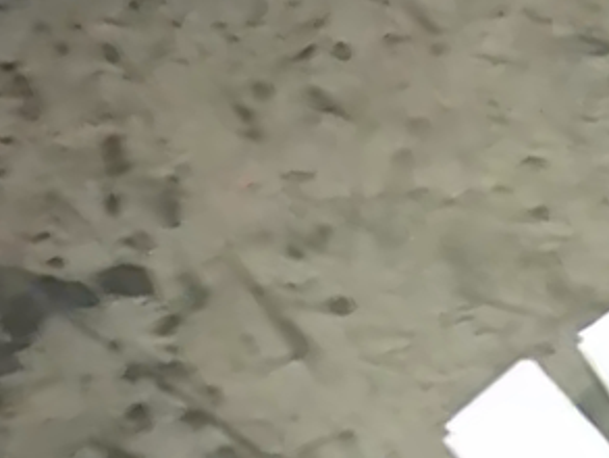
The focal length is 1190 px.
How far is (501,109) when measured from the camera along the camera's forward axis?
623 millimetres

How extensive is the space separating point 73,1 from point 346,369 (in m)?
0.255

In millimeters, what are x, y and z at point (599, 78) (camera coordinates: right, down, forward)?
(159, -81, 629)

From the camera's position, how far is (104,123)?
0.632 meters

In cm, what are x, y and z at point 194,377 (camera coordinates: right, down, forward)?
(-5.2, 7.1, 57.6)

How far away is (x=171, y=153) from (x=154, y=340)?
102mm

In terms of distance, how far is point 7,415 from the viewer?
1.876 ft

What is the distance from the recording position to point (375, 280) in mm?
590

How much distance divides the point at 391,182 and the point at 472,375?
0.109 m

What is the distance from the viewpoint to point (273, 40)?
2.129 feet

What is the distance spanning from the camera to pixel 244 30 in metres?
0.650

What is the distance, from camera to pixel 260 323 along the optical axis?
0.587 meters

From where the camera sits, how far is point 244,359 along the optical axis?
57.9 centimetres

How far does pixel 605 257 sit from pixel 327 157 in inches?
5.99

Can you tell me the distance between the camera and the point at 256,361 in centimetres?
57.9

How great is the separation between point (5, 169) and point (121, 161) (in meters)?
0.059

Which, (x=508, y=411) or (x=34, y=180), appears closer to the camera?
(x=508, y=411)

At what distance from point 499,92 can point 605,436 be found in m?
0.189

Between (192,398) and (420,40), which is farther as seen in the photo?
(420,40)

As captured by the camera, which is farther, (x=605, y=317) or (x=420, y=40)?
(x=420, y=40)

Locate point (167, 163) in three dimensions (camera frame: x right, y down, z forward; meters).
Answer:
(-0.070, -0.034, 0.622)
